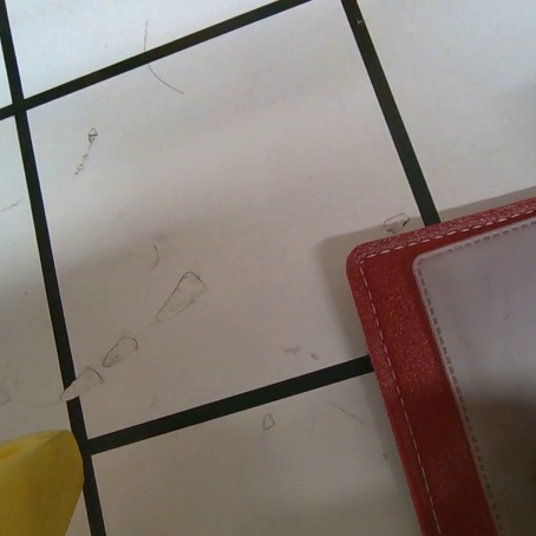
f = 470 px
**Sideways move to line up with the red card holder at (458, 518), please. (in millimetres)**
Best guess: 31 millimetres right.

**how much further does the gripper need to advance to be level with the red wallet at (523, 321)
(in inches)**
0.7 inches.

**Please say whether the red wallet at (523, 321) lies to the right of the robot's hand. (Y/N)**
Y

